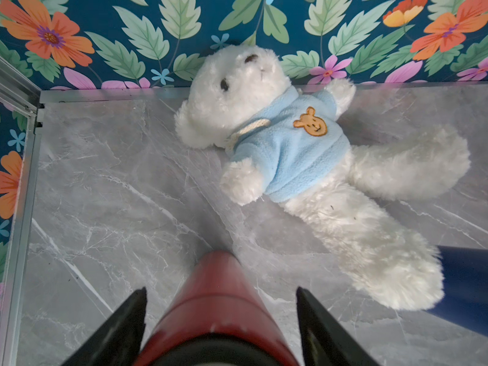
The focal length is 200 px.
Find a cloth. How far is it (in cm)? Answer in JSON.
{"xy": [294, 145], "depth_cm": 19.7}
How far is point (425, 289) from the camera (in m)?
0.154
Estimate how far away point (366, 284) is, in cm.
17.3
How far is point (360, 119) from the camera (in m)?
0.315
